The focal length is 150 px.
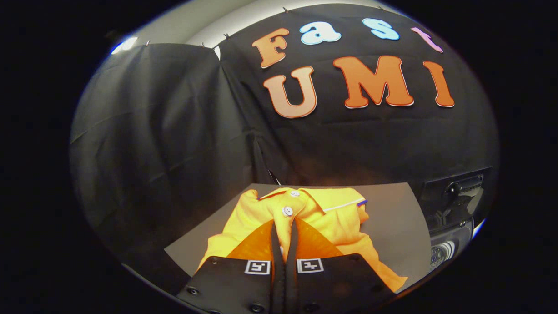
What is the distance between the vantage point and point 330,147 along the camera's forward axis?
2.705 feet

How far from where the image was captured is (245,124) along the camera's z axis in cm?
94.3

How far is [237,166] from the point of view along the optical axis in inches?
34.85

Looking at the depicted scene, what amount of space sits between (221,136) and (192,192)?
398 millimetres

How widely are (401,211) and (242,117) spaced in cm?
98.2

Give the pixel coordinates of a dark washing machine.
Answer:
(453, 205)

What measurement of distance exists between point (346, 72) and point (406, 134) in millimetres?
496

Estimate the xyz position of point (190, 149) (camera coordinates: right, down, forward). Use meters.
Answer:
(-0.455, -0.044, 0.655)

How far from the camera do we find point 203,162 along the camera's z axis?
2.340ft

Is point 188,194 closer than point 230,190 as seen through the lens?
Yes

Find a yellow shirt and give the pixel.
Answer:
[335,218]

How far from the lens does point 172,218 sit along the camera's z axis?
1.710 feet

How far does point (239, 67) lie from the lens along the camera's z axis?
834mm

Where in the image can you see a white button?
(288, 211)

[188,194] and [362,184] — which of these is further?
[362,184]

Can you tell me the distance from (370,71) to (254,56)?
2.399ft

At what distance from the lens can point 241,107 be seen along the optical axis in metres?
0.91

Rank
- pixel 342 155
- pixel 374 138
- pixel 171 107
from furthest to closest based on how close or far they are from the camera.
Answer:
pixel 342 155 → pixel 374 138 → pixel 171 107

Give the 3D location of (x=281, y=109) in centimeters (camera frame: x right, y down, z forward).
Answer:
(1.2, -33.2, 85.3)

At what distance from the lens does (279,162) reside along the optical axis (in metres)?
1.05

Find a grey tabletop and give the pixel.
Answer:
(399, 218)
